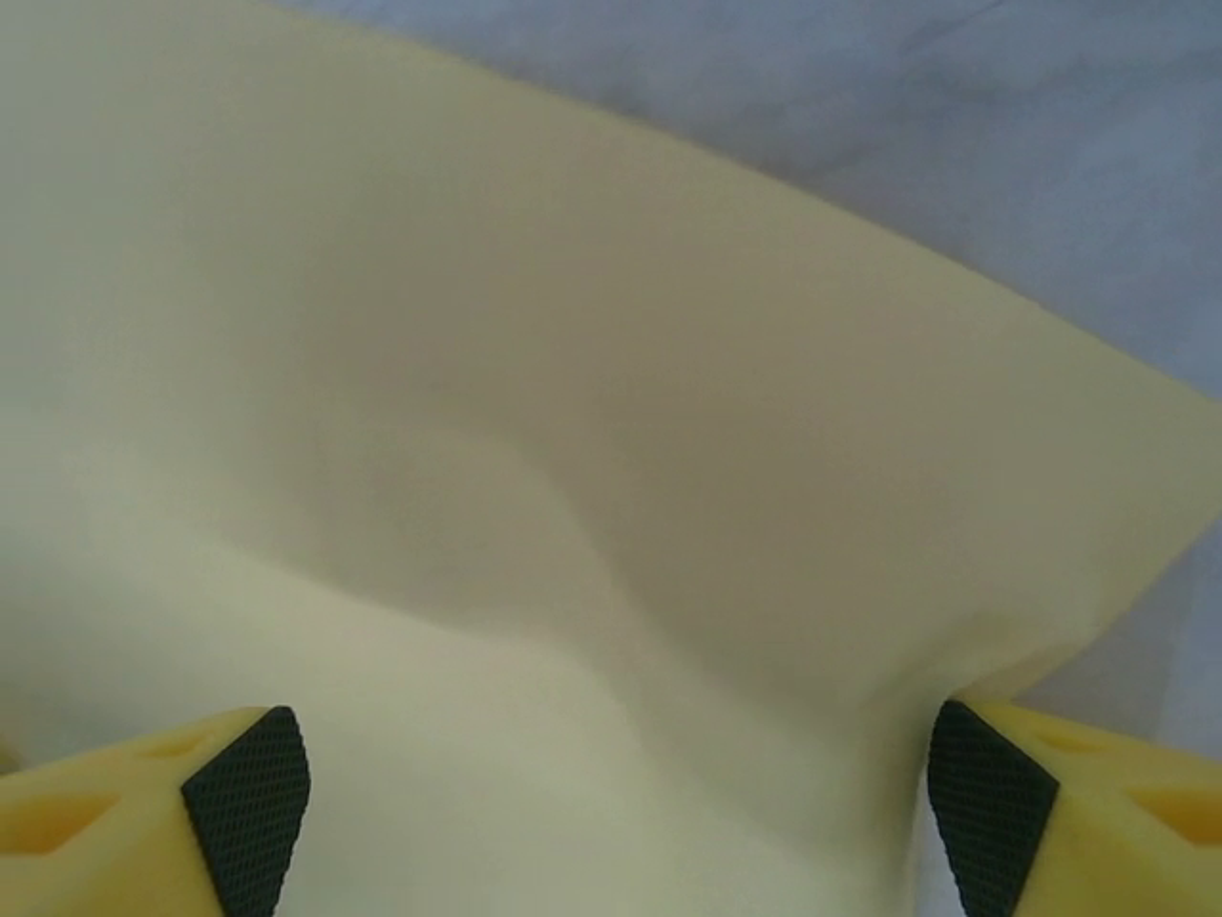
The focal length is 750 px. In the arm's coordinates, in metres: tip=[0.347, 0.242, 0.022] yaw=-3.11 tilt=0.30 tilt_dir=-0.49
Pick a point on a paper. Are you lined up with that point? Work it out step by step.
Paper: at (455, 419)
Spot straight below the gripper: (633, 695)
Gap right in the picture ~ -0.023 m
Gap up in the picture ~ 0.038 m
Picture right, in the arm's axes = (cos(yaw), sin(yaw)) = (cos(-3.11), sin(-3.11)) = (-1.000, -0.032)
Picture up, in the arm's axes = (-sin(yaw), cos(yaw)) = (0.032, -1.000)
Move = gap right * picture right + gap up * picture up = -0.023 * (-1.000, -0.032) + 0.038 * (0.032, -1.000) = (0.024, -0.037) m
Goal = tip + move = (0.347, 0.242) + (0.024, -0.037) = (0.371, 0.205) m
Distance to move = sqrt(0.024**2 + (-0.037)**2) = 0.044 m
Lined up (within 0.02 m)? 0.044 >= 0.02, so no
